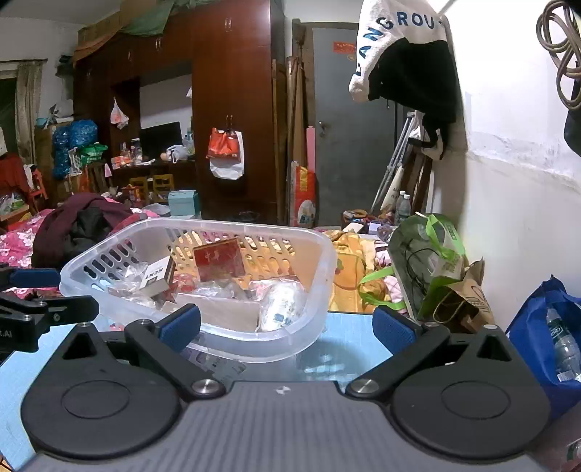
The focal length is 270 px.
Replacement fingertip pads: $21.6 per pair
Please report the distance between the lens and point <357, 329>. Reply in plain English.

The picture puts point <357, 329> at a depth of 0.35 m.

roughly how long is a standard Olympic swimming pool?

An Olympic swimming pool is 50 metres long.

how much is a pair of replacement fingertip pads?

A pair costs $21.6.

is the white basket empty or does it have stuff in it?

It has stuff in it

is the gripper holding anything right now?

No, nothing is held between its black jaws.

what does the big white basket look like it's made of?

It looks like it's made of plastic.

